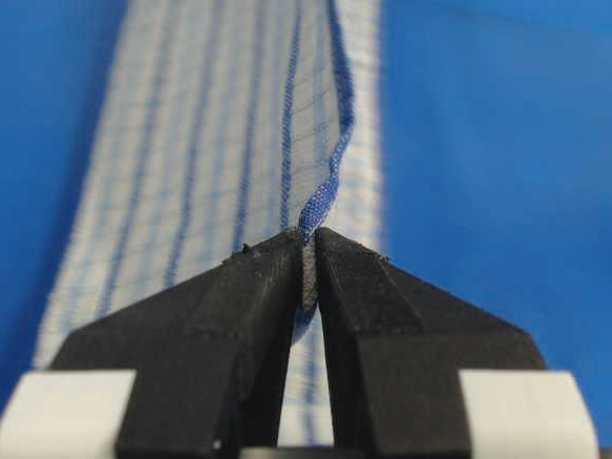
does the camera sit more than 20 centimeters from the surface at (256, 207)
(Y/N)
Y

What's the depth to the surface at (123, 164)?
29.7 centimeters

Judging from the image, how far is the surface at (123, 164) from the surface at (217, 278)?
19.3 centimeters

